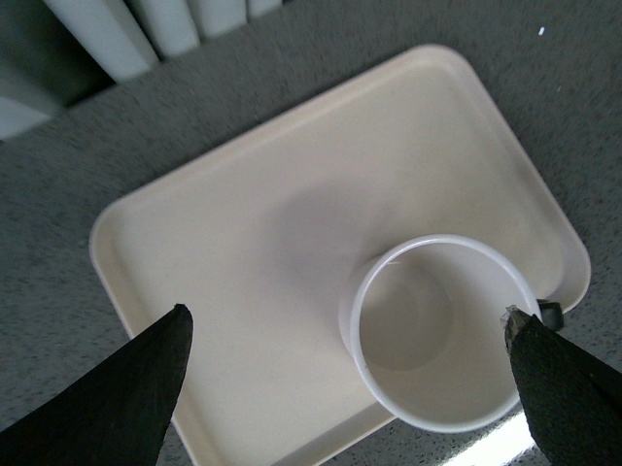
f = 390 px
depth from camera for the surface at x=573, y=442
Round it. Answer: about 8 cm
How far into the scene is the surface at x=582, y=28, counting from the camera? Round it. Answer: about 31 cm
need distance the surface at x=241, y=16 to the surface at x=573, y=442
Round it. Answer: about 32 cm
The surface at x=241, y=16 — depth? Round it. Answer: about 30 cm
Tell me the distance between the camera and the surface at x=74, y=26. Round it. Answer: about 24 cm
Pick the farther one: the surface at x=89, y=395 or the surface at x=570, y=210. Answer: the surface at x=570, y=210
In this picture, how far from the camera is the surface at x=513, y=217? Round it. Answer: about 28 cm
